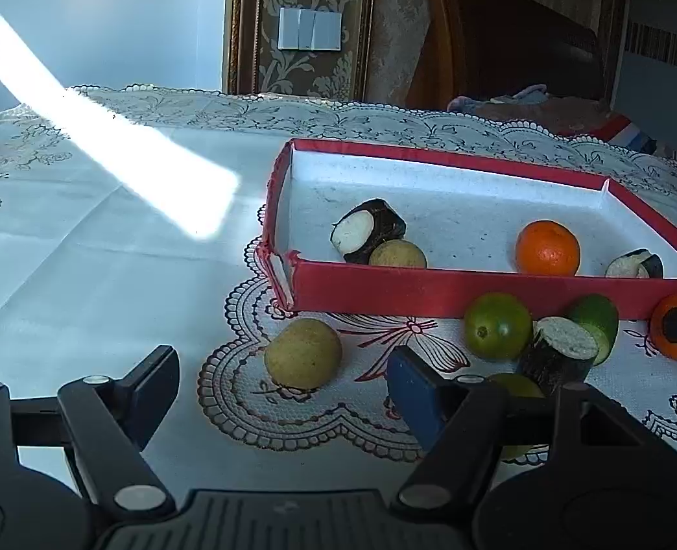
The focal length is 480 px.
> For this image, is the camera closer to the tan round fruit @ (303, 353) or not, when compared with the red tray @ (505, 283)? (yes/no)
yes
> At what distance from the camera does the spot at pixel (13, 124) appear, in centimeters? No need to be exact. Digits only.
45
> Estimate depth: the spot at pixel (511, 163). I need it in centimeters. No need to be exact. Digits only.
41
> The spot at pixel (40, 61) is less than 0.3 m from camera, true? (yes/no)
no
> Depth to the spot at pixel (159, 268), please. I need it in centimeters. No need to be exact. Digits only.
25
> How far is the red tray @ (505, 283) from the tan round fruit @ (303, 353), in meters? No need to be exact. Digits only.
0.11
